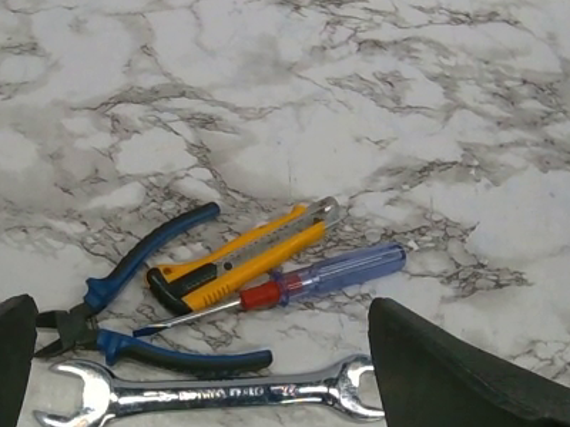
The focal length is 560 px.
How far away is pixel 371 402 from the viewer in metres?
0.363

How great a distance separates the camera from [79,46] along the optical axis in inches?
17.09

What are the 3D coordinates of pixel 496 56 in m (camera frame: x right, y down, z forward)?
(0.183, -0.137, 0.514)

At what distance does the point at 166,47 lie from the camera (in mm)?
450

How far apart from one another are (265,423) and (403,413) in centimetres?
24.2

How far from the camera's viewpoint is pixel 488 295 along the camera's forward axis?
41.4cm

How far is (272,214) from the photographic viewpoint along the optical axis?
40.6cm

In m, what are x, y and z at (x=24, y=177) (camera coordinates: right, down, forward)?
(-0.184, -0.026, 0.380)

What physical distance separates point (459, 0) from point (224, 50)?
0.229 metres

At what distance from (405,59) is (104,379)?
354mm

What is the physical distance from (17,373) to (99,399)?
0.716 feet

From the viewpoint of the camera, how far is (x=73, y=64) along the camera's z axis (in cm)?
42.5

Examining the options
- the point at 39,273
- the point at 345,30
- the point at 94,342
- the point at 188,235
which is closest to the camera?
the point at 94,342

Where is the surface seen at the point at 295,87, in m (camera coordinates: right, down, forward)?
(0.008, -0.101, 0.457)

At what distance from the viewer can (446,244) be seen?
16.72 inches

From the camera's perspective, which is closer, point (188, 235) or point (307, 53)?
point (188, 235)

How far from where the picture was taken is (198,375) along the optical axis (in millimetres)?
345

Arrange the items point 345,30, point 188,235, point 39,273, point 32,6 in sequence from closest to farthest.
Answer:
point 39,273 → point 188,235 → point 32,6 → point 345,30

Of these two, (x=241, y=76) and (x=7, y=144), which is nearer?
(x=7, y=144)

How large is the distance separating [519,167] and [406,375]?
389 millimetres

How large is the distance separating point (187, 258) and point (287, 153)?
0.115m

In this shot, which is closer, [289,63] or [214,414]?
[214,414]

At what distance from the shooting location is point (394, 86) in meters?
0.478
